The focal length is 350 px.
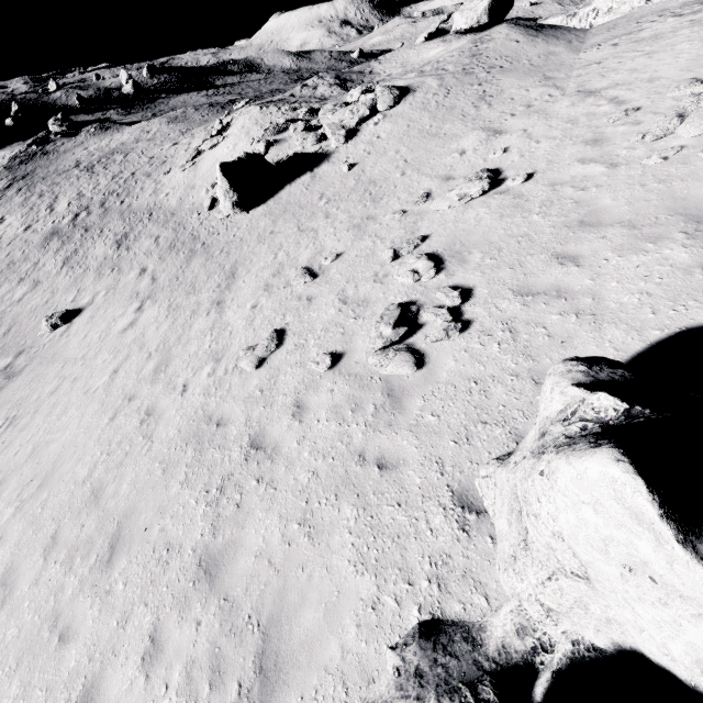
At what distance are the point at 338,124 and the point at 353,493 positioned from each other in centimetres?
1903

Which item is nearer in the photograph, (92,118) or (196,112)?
(196,112)

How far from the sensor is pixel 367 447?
5.86m

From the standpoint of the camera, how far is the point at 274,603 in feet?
15.7

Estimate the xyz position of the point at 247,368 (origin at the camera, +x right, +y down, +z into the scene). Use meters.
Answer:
(-2.61, 0.43, 8.84)

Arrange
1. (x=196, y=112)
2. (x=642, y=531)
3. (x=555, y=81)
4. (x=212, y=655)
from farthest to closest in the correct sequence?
(x=196, y=112) → (x=555, y=81) → (x=212, y=655) → (x=642, y=531)

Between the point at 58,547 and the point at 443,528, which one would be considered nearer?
the point at 443,528

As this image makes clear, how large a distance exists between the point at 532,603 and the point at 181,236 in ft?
66.5

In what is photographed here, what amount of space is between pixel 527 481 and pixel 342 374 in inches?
184

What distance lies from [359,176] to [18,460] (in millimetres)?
15505

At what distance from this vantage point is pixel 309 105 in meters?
22.7

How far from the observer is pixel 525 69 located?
16234 millimetres

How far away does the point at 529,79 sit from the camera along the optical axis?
1503cm

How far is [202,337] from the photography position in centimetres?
1113

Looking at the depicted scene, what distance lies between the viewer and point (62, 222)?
25391mm

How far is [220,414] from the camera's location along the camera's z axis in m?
8.17

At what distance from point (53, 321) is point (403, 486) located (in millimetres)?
18357

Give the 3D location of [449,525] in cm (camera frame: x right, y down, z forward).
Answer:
(126, 223, 451)

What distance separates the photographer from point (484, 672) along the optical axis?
131 inches

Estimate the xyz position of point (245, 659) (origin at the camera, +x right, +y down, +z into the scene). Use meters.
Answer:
(-1.35, 3.92, 4.47)

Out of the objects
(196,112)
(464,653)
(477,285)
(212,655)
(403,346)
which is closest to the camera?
(464,653)

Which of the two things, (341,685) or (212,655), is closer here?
(341,685)

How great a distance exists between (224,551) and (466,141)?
14.9m
